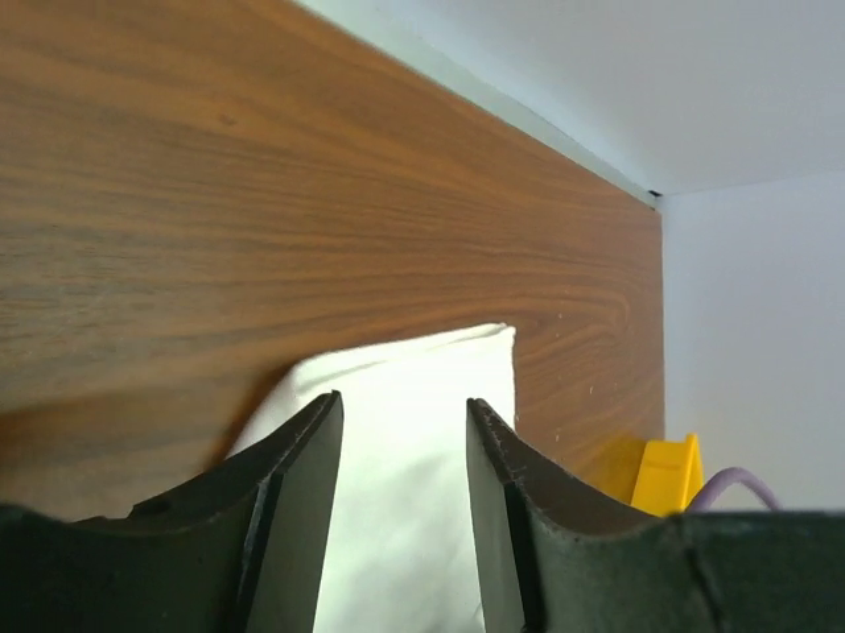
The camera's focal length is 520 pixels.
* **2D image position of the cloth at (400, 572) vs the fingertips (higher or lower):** lower
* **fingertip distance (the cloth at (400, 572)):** 0.168 m
